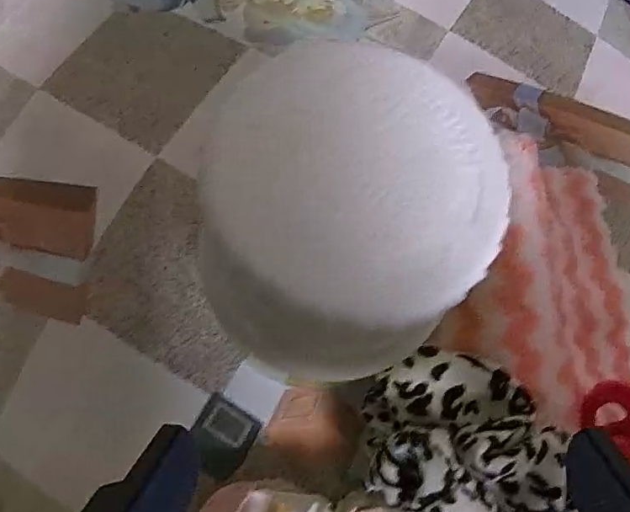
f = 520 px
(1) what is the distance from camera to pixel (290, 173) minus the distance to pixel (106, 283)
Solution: -9.4 cm
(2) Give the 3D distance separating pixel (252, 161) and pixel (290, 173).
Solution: 0.6 cm
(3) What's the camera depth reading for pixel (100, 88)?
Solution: 19.1 cm
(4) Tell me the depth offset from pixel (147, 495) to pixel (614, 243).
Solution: 10.9 cm
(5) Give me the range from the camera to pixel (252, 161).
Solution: 7.6 cm
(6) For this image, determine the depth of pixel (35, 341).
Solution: 16.1 cm
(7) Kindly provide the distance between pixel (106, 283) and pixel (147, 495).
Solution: 10.0 cm
